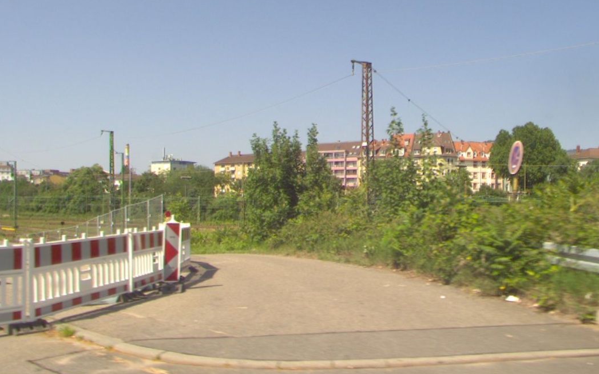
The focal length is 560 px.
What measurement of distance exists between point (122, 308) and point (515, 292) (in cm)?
588

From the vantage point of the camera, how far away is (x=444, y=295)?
890cm

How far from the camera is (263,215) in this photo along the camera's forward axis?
78.3 feet

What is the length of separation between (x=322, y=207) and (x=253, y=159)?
489cm

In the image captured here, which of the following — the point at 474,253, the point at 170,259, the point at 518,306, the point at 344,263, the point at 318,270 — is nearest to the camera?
the point at 518,306

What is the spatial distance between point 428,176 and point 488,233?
8.59 meters

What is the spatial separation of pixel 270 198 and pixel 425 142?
861cm

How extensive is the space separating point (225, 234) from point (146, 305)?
2223cm

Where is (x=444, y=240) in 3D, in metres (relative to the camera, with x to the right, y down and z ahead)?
(3.01, 1.06, 11.45)

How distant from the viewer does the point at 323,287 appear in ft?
33.2

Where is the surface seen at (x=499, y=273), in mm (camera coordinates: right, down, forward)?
(3107, 1278, 8486)

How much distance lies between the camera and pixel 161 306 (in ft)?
27.9

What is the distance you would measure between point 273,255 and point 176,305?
10.7 metres

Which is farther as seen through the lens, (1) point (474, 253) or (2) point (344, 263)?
(2) point (344, 263)

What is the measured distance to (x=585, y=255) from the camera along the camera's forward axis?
7435mm

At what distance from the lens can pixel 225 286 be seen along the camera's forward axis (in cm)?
1055

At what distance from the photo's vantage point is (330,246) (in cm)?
1621

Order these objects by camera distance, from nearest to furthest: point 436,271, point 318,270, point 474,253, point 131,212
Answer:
point 474,253, point 436,271, point 318,270, point 131,212

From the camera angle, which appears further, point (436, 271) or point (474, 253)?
point (436, 271)

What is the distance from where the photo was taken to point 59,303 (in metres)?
7.67

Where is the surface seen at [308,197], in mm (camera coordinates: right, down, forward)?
(410, 388, 23202)

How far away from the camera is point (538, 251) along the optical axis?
27.3 ft

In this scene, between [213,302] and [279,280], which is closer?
[213,302]
